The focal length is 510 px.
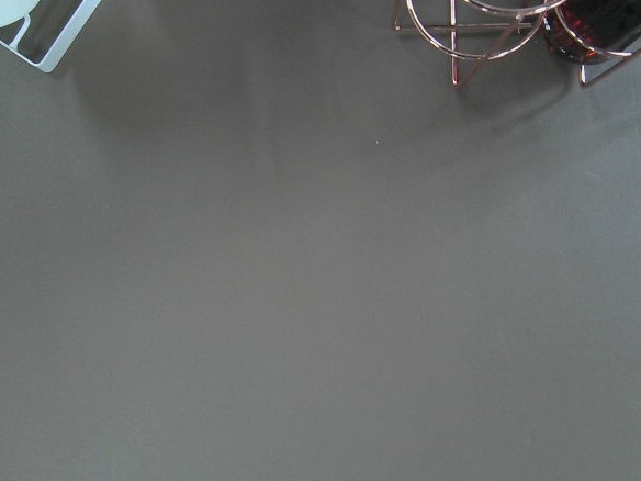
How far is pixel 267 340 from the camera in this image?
0.36 m

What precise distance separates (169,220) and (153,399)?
5.05 inches

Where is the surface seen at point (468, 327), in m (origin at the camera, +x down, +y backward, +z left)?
(0.062, -0.360, -0.104)

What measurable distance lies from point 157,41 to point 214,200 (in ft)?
0.40

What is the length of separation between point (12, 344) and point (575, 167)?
1.384 feet

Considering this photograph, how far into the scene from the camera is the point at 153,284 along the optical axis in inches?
14.42

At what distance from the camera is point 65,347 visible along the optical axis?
14.43 inches

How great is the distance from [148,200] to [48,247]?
80 millimetres

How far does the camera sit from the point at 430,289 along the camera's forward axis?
361mm

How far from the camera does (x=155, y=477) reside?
36.3cm

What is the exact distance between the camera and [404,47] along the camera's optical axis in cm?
36.6

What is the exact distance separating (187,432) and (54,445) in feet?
0.32

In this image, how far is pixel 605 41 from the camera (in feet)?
1.01

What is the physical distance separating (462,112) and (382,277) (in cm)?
13.0

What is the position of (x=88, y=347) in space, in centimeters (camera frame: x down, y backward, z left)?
(7.7, -36.6, 16.6)

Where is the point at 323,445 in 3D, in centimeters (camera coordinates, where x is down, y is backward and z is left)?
(14.5, -36.0, -0.2)

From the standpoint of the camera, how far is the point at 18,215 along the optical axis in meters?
0.37

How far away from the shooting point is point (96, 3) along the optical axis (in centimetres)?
37.1
